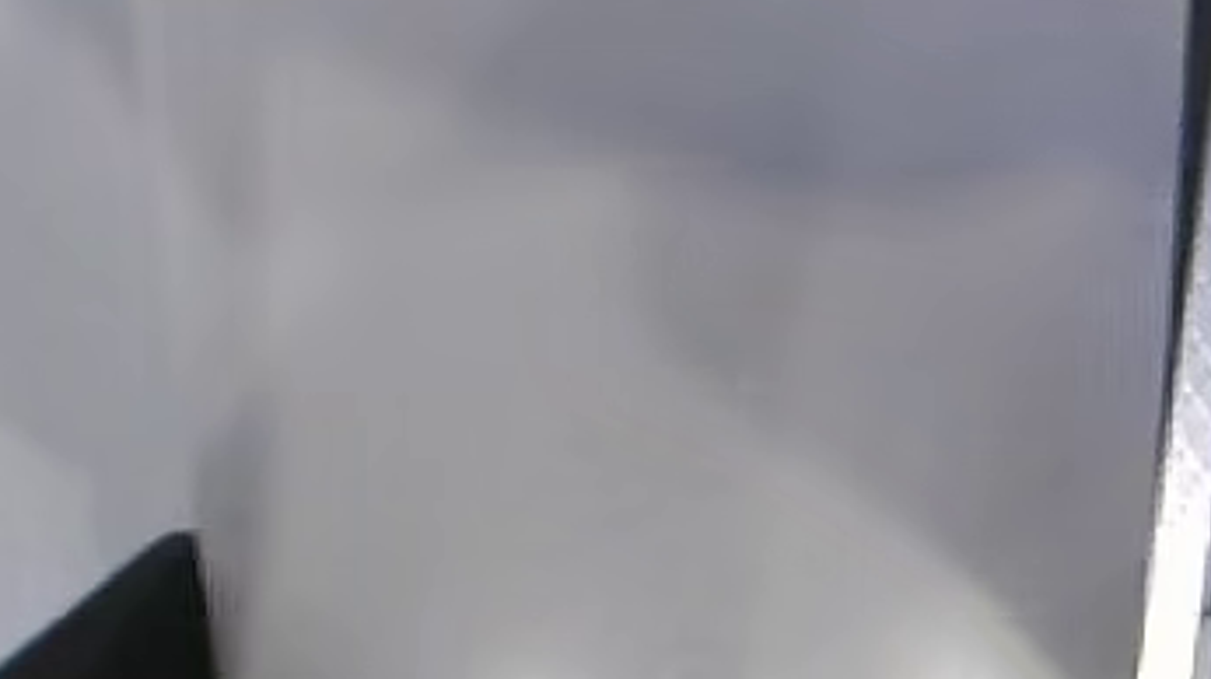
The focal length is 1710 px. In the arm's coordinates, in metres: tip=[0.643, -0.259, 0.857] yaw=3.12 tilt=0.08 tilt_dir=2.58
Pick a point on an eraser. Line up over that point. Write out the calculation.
Eraser: at (673, 407)
Going straight down, the gripper lands at: (729, 633)
Error right in the image: about -0.004 m
Error up in the image: about 0.021 m
Image right, in the arm's axes = (cos(yaw), sin(yaw)) = (cos(3.12), sin(3.12)) = (-1.000, 0.022)
Image up, in the arm's axes = (-sin(yaw), cos(yaw)) = (-0.022, -1.000)
Move = error right * image right + error up * image up = -0.004 * (-1.000, 0.022) + 0.021 * (-0.022, -1.000) = (0.004, -0.021) m
New position = tip + move = (0.643, -0.259) + (0.004, -0.021) = (0.647, -0.280) m
Length of the move = sqrt(0.004^2 + (-0.021)^2) = 0.021 m
Lined up already (within 0.02 m)? 0.021 >= 0.02, so no
